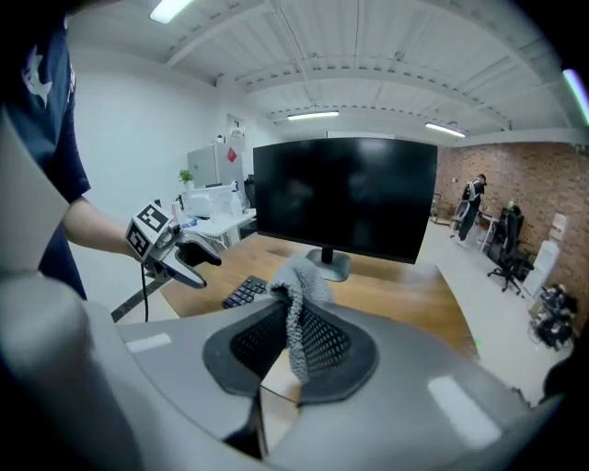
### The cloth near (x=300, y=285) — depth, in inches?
I'd estimate 4.2 in.

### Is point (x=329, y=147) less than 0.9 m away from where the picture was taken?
Yes

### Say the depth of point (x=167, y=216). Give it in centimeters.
I'd estimate 23.1 cm.

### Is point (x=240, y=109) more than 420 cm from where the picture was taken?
No

